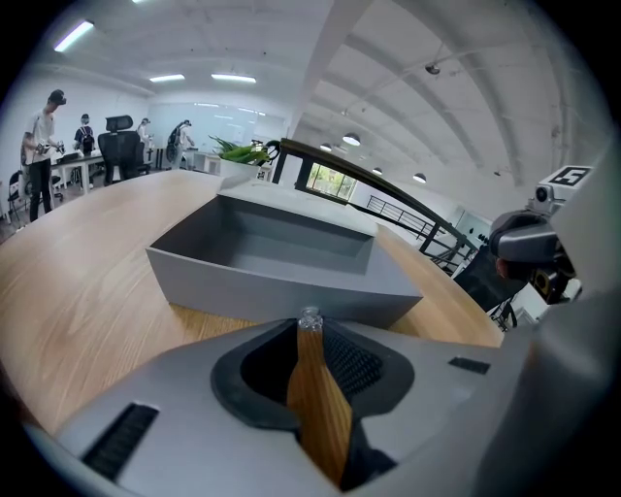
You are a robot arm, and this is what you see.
How far is the point at (356, 282) from where the picture was taken in feet? Just the number.

0.7

How far is the point at (386, 209) from where the picture was taken in feet? Just the number.

20.1

How far is the point at (401, 315) from where the picture was taken in feet? Just the number.

0.5

How far is the point at (411, 292) from where the picture was taken in feet? Just the number.

0.5

